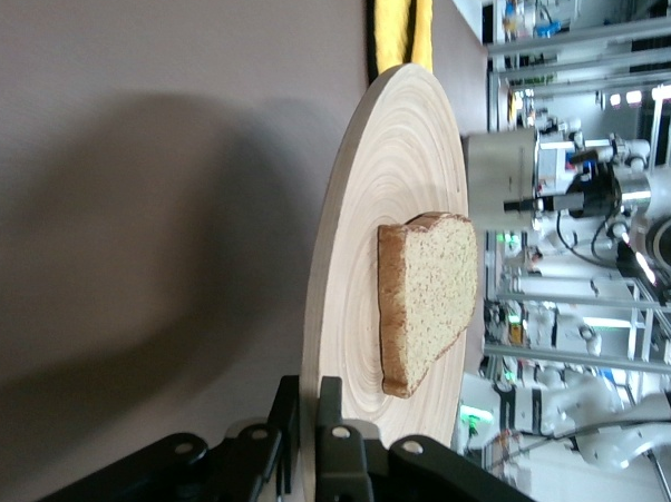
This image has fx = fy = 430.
depth at the spot at x=216, y=405 (m)	0.255
3D distance between the spot at x=379, y=58 and the spot at x=38, y=266 (m)	0.404
straight-line distance the spot at x=216, y=405 to the spot at x=193, y=230 (m)	0.105
far object the spot at x=379, y=58 vs the spot at x=193, y=230	spot at x=379, y=58
